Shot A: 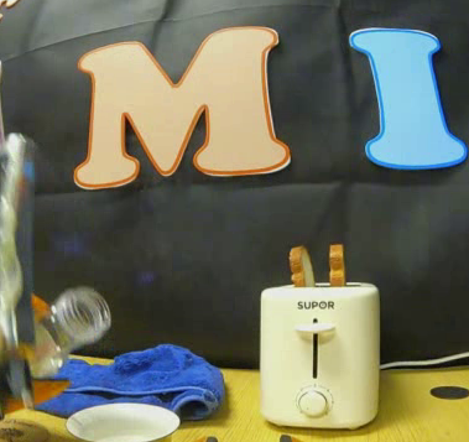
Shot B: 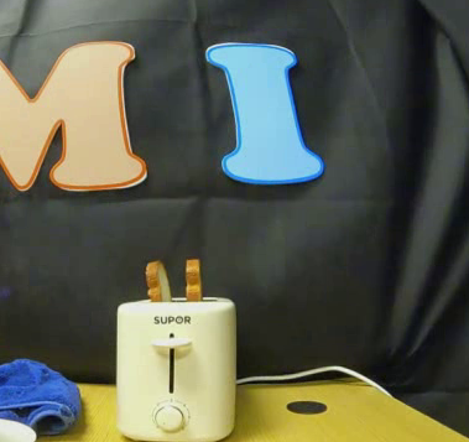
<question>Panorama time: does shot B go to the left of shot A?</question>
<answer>no</answer>
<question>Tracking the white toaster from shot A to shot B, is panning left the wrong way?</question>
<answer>no</answer>
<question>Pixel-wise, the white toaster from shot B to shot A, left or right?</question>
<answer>right</answer>
